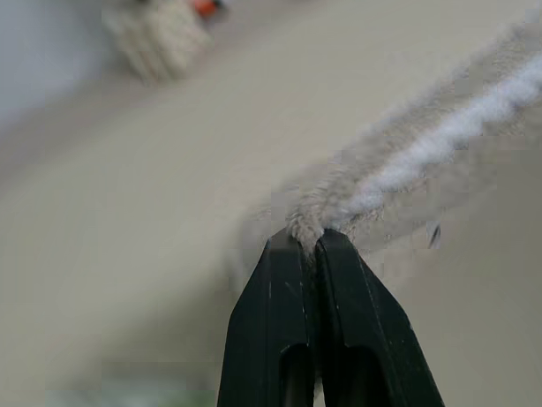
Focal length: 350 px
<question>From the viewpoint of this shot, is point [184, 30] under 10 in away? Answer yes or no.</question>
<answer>No</answer>
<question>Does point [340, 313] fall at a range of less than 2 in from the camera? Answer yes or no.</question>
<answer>No</answer>
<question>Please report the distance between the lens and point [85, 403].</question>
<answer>It's roughly 6.8 in from the lens.</answer>
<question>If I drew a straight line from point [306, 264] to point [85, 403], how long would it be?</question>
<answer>Roughly 6.4 in.</answer>
